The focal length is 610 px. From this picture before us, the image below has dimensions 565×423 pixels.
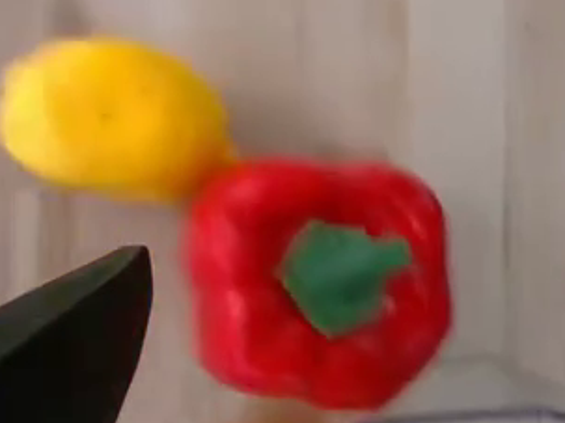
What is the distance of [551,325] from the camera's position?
253mm

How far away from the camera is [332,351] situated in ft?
0.50

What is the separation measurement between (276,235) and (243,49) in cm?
9.5

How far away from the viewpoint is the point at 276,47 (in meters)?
0.23

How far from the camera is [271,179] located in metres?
0.16

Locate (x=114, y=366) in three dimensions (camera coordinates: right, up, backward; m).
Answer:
(-0.025, -0.023, -0.094)

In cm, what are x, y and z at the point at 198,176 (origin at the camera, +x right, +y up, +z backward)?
(-2.5, 1.1, -18.6)

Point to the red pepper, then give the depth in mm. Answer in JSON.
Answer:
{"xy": [316, 276], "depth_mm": 153}

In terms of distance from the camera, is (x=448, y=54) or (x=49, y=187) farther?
(x=448, y=54)

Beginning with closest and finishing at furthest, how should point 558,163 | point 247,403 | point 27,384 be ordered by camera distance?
point 27,384
point 247,403
point 558,163

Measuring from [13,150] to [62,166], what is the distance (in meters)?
0.02

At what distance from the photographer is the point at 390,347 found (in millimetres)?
155

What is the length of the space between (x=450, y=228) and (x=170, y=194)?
11.6 cm

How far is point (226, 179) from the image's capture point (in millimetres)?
160

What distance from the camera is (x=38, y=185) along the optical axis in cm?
21.2

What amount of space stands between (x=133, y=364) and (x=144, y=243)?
12.2cm

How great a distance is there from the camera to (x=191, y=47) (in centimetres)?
22.0
